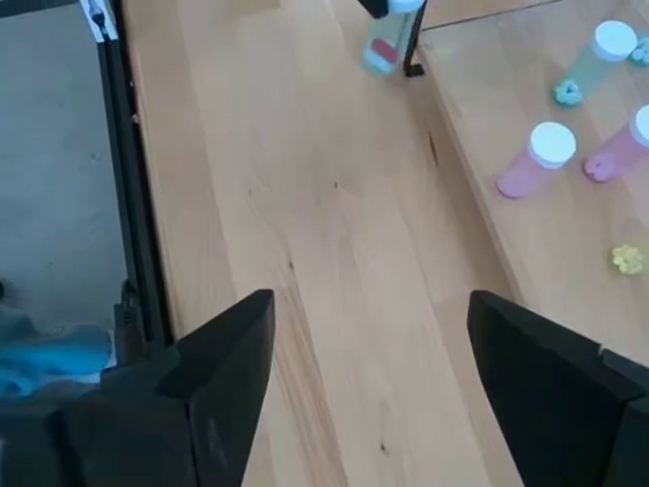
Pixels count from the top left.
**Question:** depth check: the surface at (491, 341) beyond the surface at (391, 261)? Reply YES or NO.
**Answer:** NO.

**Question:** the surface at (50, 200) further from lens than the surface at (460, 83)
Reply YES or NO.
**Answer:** YES.

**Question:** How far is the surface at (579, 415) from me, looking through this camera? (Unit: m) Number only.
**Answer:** 0.068

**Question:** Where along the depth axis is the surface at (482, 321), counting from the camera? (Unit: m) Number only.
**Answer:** 0.102

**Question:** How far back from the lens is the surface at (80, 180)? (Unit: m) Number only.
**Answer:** 1.304

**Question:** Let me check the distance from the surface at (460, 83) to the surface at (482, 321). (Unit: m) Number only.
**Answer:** 0.281

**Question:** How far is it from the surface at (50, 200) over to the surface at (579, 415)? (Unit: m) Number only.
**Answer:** 1.482

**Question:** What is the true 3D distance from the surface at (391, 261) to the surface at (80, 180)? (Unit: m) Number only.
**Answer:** 1.246

